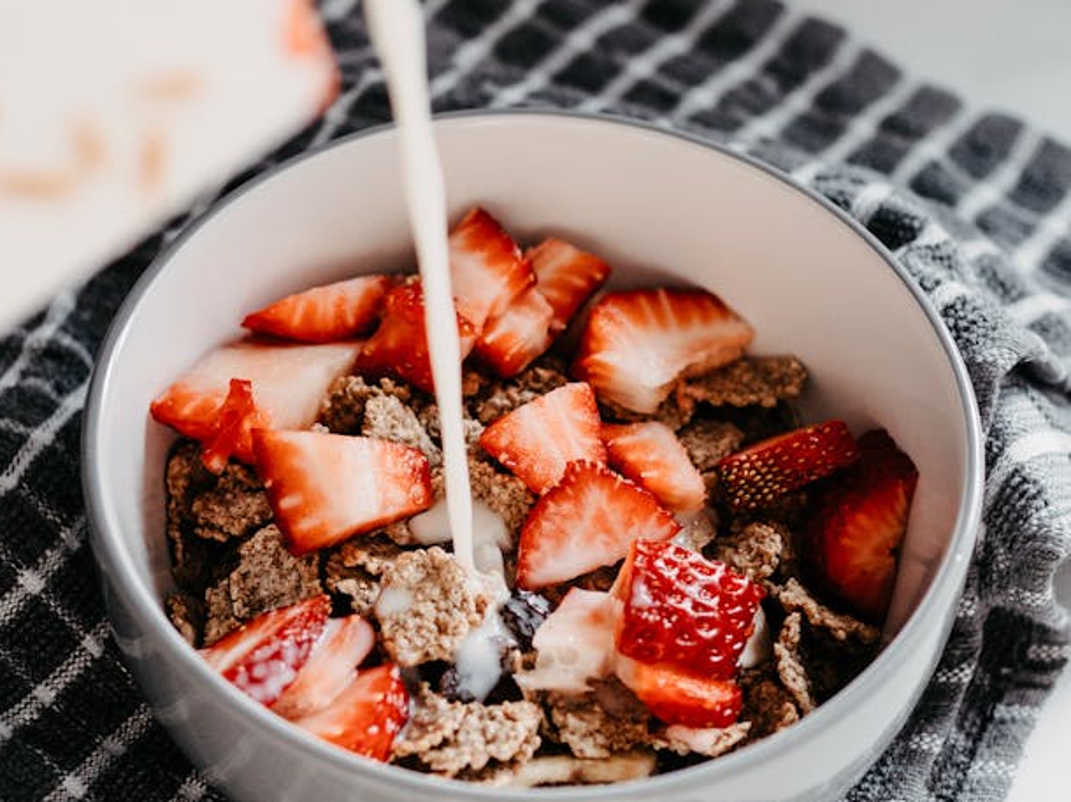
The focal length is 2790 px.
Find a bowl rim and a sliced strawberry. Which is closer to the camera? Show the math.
Bowl rim: at (538, 795), depth ≈ 42.9 cm
Sliced strawberry: at (267, 378), depth ≈ 51.3 cm
Comparison: 42.9 < 51.3
Answer: bowl rim
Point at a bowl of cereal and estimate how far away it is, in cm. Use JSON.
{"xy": [590, 534], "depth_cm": 49.1}
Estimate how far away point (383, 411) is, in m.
0.507
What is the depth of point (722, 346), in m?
0.525
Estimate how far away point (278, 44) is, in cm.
35.9
